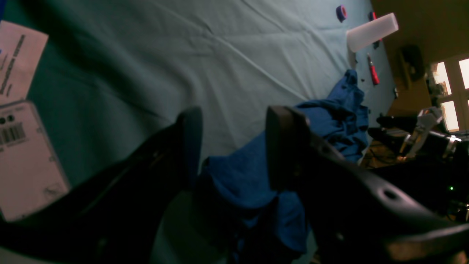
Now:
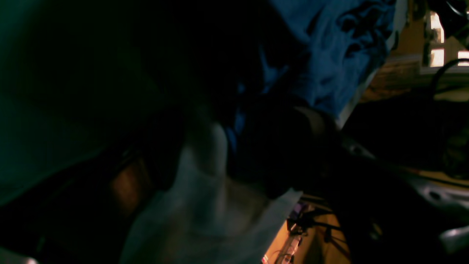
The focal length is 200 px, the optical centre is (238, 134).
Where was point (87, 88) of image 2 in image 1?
[176, 251]
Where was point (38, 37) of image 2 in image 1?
[163, 237]
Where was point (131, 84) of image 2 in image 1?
[191, 244]
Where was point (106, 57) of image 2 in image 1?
[182, 236]
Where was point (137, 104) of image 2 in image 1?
[193, 252]
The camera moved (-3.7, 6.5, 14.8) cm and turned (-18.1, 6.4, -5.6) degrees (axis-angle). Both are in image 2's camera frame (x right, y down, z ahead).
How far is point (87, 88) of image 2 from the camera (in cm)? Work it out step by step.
Match in image 1: (176, 251)
Lens distortion: small
With the camera's turn undone = (176, 251) rotated by (18.1, -6.4, 5.6) degrees = (152, 174)
Disparity in y = 174 - 88 = 86 px
Pixels from centre = 174 - 134 = 40 px
Depth = (focal length * move down - pixels from centre * move ahead) / disparity = (200 * 6.5 - 40 * 14.8) / 86 = (1300 - 592) / 86 = 708 / 86 = 8.2 cm
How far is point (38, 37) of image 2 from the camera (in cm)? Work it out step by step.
Match in image 1: (163, 237)
Lens distortion: too large to triangulate
Depth ~ 6.9 cm
